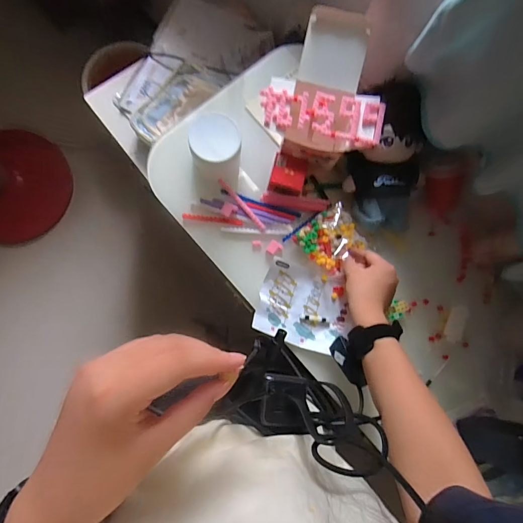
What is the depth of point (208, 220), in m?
0.554
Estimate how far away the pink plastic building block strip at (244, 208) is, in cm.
55.8
